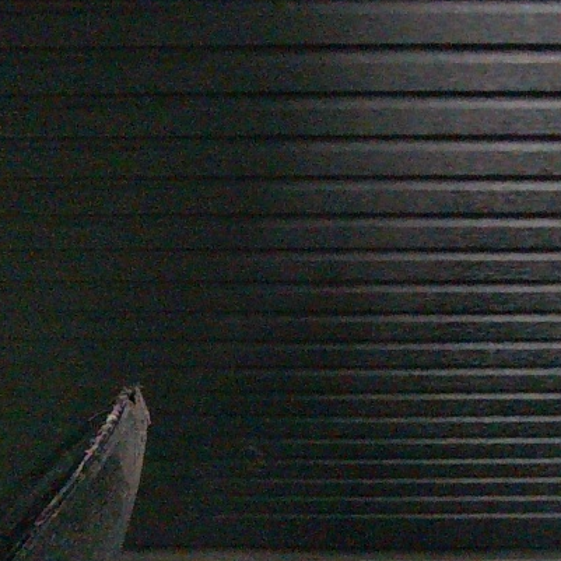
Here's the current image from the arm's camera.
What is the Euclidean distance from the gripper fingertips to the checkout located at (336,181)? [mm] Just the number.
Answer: 234
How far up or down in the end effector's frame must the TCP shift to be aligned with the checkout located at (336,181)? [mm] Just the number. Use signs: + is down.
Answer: 46
